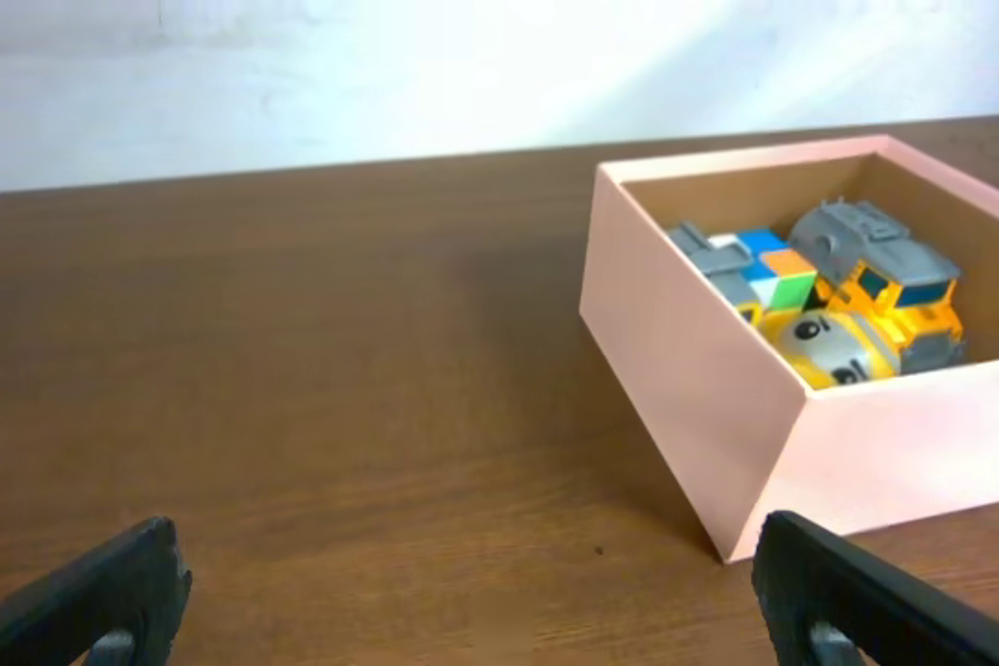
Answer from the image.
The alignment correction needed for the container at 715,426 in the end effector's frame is 10.3 cm right and 7.5 cm down.
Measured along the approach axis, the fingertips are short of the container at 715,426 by 14.0 cm.
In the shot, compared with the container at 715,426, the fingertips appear lower.
